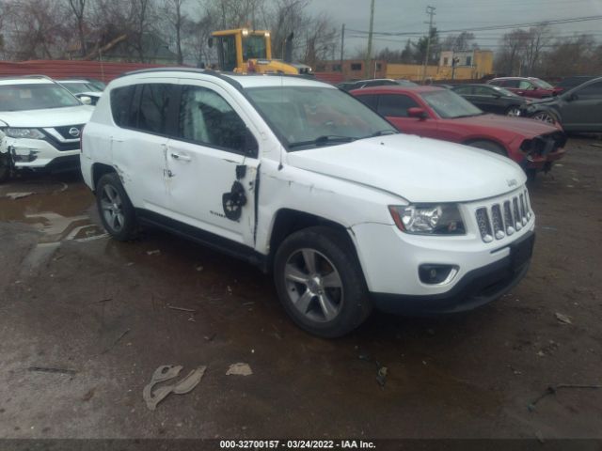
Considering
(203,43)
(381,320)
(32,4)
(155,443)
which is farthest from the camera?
(203,43)

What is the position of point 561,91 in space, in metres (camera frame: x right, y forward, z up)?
(10.56, 19.02, 5.44)

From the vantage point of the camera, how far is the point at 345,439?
99.0 inches

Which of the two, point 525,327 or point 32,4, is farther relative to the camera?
point 32,4

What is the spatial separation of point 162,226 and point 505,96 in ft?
46.5

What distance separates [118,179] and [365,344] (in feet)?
10.4

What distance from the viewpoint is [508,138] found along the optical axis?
6984mm

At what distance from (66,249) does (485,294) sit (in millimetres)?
4394

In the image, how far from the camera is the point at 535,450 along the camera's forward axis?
2439 mm

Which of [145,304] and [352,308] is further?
[145,304]

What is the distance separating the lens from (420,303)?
2.84 meters

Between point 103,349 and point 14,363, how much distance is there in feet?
1.86

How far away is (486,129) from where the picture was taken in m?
7.19

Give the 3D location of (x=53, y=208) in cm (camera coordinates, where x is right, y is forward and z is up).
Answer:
(-362, 684, 25)

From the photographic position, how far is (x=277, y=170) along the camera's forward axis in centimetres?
332

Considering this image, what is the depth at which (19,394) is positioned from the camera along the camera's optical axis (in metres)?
2.87

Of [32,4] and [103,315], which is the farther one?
[32,4]

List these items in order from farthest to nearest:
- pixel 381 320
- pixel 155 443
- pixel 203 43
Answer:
pixel 203 43, pixel 381 320, pixel 155 443

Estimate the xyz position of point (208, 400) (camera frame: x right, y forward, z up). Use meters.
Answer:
(-0.55, 2.80, -1.05)

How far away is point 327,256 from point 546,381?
159 cm

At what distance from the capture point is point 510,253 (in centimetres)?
306

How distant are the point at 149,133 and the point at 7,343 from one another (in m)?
2.13

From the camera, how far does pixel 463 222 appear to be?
2877 mm
